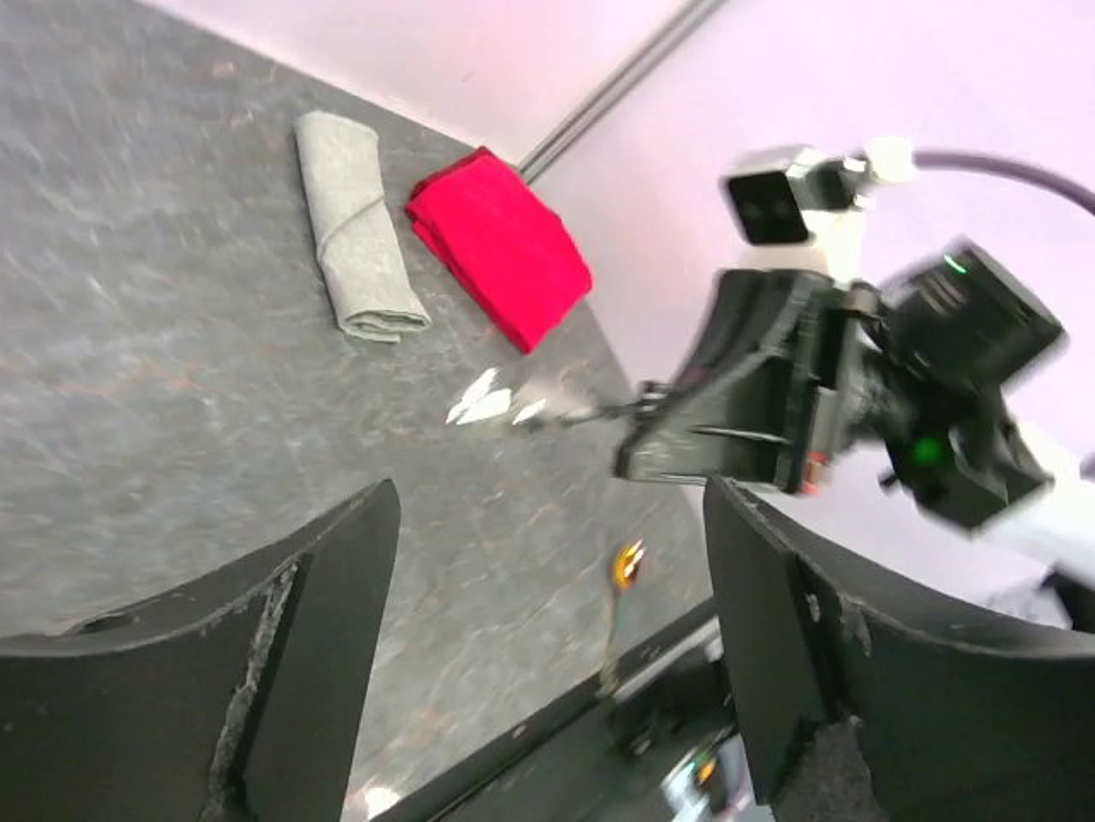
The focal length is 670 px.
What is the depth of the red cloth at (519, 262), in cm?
80.0
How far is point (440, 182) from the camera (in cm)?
77.5
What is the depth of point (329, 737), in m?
0.11
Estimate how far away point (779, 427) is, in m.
0.30
